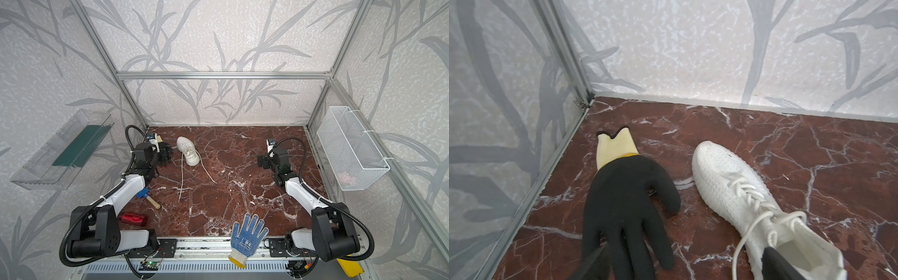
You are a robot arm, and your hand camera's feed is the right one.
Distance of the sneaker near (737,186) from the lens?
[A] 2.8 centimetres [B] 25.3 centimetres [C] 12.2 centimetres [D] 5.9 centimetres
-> [B]
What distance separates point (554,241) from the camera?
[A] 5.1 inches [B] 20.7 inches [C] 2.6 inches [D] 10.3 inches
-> [D]
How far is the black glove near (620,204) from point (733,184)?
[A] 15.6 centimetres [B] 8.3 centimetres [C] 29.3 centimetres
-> [A]
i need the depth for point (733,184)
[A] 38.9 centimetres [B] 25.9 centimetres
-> [B]
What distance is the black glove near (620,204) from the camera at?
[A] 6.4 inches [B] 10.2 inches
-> [B]
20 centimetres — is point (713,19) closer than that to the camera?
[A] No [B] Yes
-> [A]
